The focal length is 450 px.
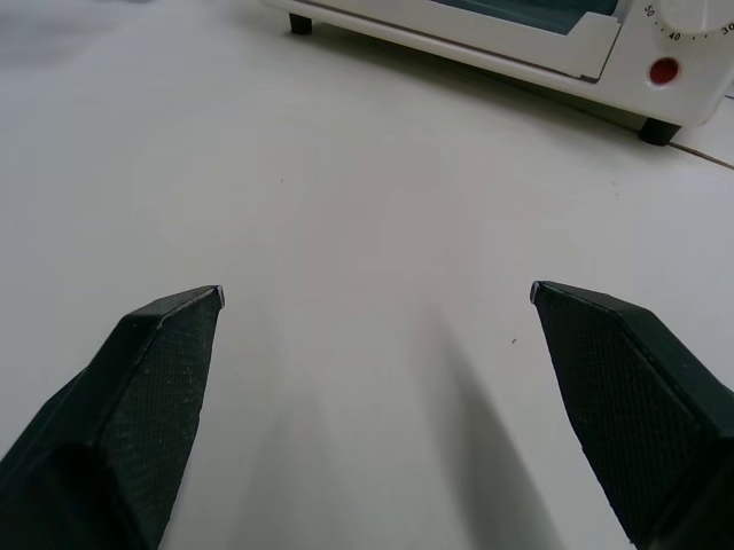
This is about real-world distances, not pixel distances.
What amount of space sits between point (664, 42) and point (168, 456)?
0.27m

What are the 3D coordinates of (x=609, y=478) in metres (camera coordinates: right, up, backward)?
(0.041, -0.034, -0.073)

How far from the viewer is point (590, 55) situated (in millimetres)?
245

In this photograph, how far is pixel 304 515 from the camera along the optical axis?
10.4 cm

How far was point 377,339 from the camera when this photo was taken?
145 millimetres

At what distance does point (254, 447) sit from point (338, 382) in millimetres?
30

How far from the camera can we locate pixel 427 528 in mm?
102

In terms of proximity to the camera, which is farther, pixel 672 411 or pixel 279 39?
pixel 279 39

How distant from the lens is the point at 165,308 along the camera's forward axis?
8.0cm

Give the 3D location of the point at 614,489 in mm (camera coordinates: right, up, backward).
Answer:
(41, -35, -72)

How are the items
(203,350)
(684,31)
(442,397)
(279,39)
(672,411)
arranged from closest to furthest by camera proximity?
(672,411) → (203,350) → (442,397) → (684,31) → (279,39)

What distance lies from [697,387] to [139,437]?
7.8 centimetres

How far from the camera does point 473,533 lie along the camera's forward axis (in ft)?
0.33

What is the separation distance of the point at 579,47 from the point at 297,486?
0.26 meters

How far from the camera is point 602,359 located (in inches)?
2.98

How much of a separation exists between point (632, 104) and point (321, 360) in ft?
0.74

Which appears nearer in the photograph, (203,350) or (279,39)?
(203,350)

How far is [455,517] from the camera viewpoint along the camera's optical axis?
0.10 meters

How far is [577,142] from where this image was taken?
0.26 meters

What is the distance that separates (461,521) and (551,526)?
2.0 cm

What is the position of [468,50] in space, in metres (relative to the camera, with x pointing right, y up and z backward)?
(0.064, 0.134, -0.271)

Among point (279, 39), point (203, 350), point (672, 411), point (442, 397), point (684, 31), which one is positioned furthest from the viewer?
point (279, 39)

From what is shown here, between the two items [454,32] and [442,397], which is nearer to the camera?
[442,397]
